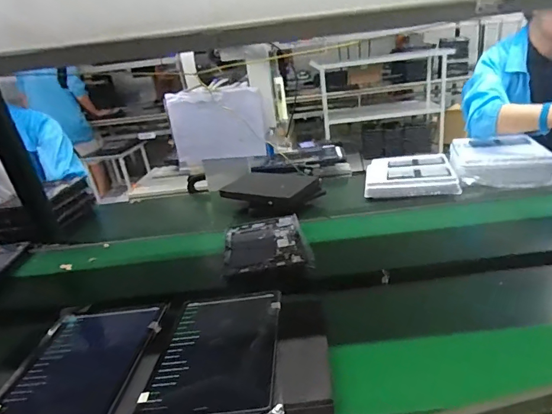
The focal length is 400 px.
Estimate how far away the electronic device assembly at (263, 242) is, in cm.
89.2
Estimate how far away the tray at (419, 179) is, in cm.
121.0
